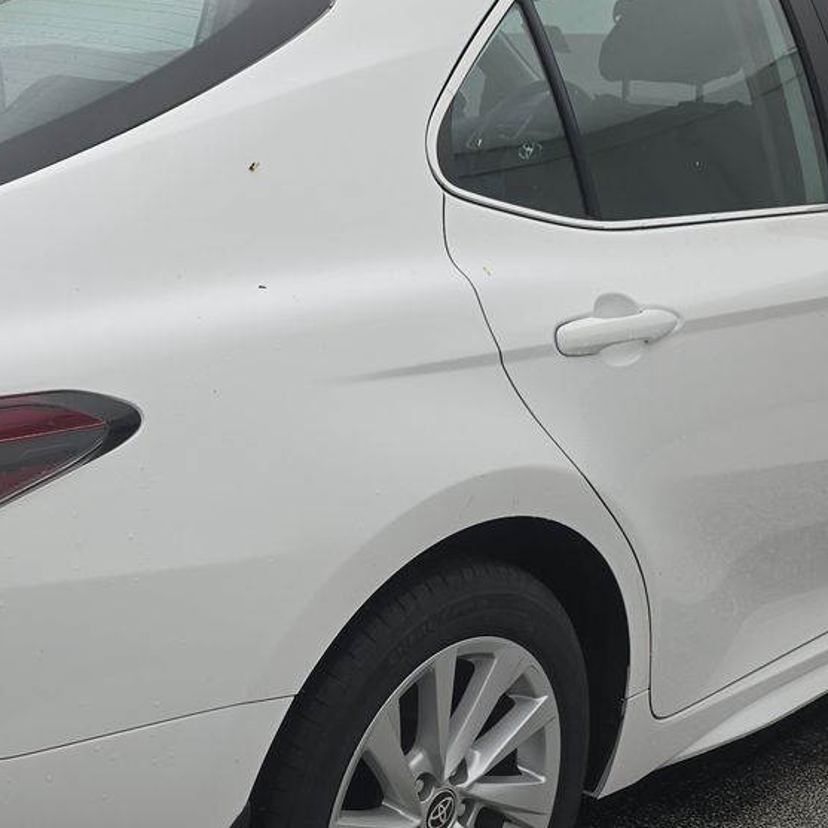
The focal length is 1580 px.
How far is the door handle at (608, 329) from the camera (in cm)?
192.9
